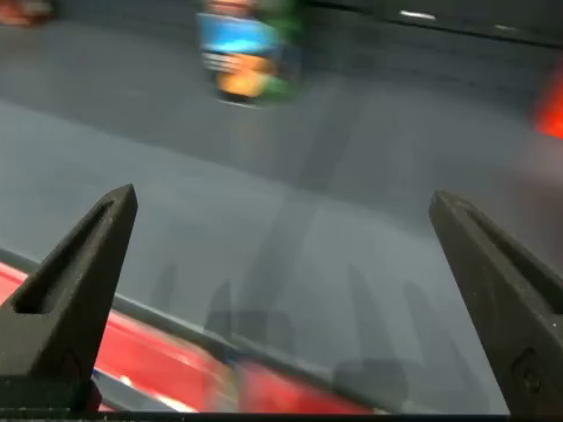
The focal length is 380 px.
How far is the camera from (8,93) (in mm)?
355

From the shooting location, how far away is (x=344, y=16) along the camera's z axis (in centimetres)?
38.4

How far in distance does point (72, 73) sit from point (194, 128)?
0.16 m

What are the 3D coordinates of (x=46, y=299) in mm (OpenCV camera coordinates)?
(-51, 19, 80)

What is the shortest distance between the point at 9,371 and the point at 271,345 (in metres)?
0.16

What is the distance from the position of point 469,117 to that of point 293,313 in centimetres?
25.8

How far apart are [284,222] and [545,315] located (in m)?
0.19

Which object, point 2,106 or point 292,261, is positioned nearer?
point 292,261

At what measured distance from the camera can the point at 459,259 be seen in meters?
0.11

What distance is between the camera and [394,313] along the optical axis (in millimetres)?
223

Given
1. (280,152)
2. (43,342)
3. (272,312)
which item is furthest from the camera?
(280,152)

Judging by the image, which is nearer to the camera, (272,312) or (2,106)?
(272,312)

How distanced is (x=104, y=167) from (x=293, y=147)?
151 mm

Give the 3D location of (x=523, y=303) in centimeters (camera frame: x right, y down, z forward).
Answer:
(5.0, 1.9, 8.3)

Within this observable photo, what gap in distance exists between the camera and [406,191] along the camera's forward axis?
0.29 meters

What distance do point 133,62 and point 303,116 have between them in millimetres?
193

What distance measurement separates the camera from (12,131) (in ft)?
1.04

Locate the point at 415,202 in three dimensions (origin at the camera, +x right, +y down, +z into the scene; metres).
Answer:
(0.096, -0.006, 0.285)

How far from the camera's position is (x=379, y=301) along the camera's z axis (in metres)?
0.23

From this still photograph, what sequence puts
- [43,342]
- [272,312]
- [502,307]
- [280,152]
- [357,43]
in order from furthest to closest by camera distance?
[357,43], [280,152], [272,312], [502,307], [43,342]

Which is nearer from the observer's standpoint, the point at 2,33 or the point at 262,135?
the point at 262,135

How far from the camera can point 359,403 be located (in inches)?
7.68

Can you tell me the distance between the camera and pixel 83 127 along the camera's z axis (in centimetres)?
32.3
